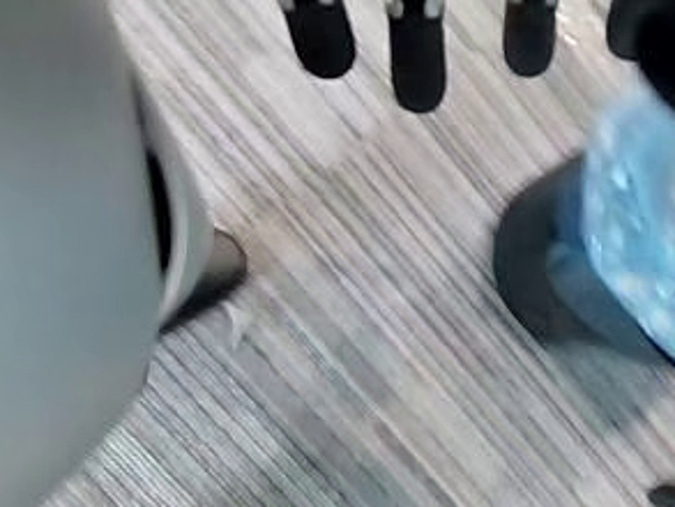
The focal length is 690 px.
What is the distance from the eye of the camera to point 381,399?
0.61m

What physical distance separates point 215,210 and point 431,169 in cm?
18.9

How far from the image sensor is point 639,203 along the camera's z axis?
0.32 metres

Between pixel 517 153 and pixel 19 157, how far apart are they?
1.872 ft

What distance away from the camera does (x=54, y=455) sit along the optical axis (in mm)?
176

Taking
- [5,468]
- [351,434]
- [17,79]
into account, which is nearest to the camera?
[17,79]

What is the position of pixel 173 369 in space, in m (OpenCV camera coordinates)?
(-0.118, 0.088, 0.585)

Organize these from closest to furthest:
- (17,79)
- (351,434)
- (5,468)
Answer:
(17,79), (5,468), (351,434)

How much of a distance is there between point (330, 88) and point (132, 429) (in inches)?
12.32

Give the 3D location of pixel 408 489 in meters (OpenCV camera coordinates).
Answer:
(0.064, 0.200, 0.607)

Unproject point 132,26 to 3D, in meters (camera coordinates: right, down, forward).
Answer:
(-0.157, -0.182, 0.603)

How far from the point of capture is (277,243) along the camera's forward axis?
60.5cm

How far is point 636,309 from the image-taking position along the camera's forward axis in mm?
356

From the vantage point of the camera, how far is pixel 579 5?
0.68 meters

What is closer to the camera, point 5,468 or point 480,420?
point 5,468

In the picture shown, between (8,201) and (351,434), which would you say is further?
(351,434)

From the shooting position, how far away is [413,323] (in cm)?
62.1

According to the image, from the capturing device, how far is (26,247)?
14.2cm

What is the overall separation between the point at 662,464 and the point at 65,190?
0.66 metres

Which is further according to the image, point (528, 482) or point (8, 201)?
point (528, 482)

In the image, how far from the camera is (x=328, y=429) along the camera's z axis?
60.0cm

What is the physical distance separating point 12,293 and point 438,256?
511 millimetres

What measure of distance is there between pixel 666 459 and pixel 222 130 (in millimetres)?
518
